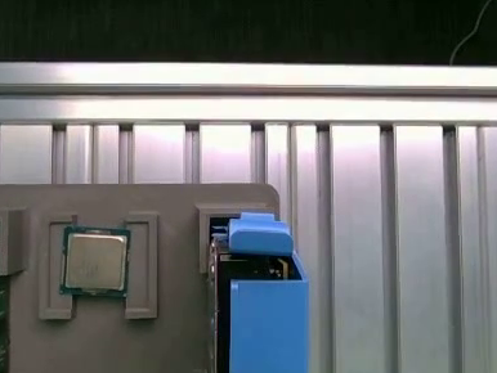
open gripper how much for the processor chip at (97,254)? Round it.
About 3 centimeters.

